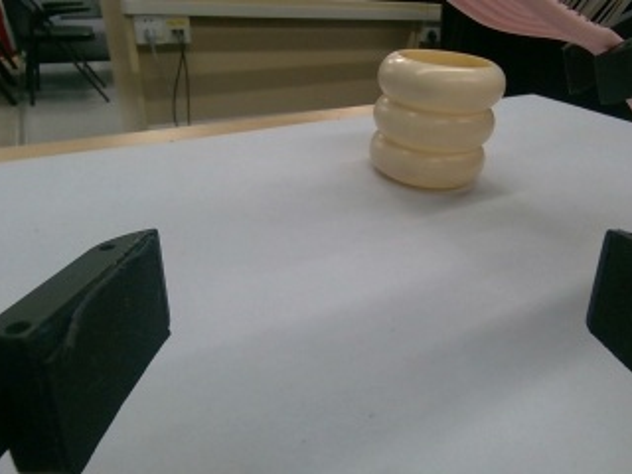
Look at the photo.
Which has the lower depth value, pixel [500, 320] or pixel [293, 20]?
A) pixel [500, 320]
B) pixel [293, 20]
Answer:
A
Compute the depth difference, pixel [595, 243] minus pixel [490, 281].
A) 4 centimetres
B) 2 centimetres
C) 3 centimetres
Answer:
A
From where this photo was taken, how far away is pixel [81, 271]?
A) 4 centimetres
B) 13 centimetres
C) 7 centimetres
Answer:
C
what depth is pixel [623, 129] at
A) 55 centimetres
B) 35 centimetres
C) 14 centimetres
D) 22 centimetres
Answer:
A
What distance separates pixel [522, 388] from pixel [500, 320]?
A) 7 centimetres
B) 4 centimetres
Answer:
B
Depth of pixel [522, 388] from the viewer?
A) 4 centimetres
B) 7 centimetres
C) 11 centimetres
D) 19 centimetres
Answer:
D
